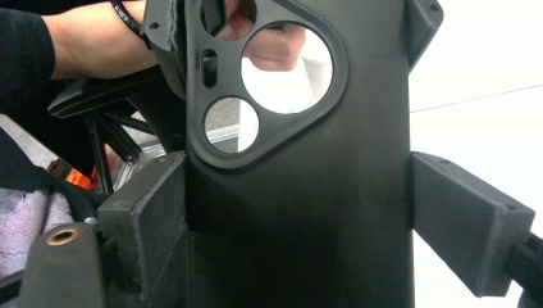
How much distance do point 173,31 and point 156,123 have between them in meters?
0.409

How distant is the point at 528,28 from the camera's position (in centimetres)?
34.8

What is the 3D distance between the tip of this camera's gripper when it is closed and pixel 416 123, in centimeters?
23.5

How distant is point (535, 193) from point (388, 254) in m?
0.219

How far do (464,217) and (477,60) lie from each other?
0.357 m

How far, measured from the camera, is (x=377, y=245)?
80mm

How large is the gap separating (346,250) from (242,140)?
28.1 cm

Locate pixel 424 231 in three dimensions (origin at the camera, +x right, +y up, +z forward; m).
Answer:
(0.044, -0.023, 0.080)

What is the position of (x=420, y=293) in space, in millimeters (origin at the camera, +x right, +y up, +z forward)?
(104, -97, 192)

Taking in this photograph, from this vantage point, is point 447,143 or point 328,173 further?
point 447,143

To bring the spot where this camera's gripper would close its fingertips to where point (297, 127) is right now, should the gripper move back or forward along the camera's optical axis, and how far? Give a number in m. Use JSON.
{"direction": "back", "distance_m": 0.032}

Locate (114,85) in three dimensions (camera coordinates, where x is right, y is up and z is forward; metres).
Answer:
(-0.227, 0.099, 0.403)

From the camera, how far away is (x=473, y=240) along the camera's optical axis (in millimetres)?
62

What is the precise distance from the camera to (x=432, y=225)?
0.250 feet

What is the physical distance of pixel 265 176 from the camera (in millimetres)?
81

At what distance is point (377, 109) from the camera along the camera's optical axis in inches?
3.20

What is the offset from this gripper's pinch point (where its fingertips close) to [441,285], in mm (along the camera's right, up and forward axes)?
(109, -85, 79)

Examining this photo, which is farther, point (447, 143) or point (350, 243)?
point (447, 143)

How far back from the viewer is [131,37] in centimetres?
32.7

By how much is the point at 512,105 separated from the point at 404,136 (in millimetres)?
283

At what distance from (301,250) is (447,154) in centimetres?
23.8

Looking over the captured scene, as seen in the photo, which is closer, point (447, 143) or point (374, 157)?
point (374, 157)

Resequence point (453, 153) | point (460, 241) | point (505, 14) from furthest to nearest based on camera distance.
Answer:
point (505, 14)
point (453, 153)
point (460, 241)

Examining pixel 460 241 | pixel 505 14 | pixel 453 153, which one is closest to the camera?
pixel 460 241

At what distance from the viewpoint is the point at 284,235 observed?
0.081 meters

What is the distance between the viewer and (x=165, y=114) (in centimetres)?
45.5

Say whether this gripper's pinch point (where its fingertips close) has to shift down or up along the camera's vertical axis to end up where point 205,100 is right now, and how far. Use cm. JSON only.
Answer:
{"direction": "up", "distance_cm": 2.2}
